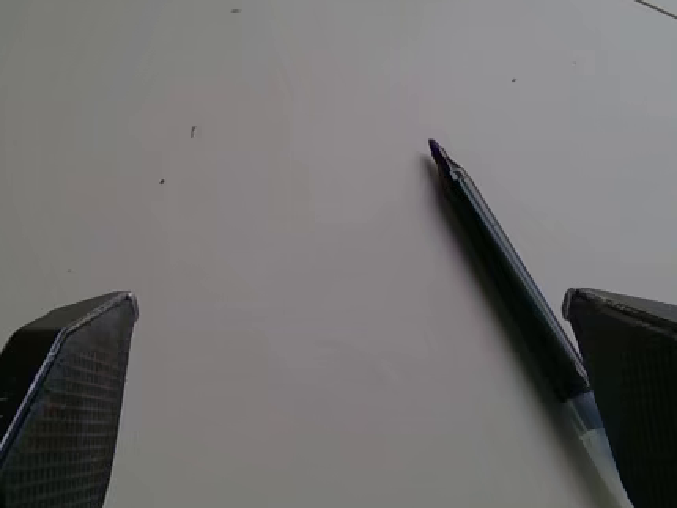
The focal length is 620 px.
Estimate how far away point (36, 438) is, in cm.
6.5
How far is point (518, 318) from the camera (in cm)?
20.1
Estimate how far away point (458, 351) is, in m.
0.20
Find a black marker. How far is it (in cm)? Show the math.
Position in the image: (559, 364)
Edge pixels: (519, 332), (553, 313)
Size in pixels = √((553 − 519)² + (332 − 313)²) = 39 px
Physical size ≈ 1.2 cm
Distance from the camera = focal length × physical size ÷ size in pixels = 620 × 1.2 ÷ 39 = 19.1 cm
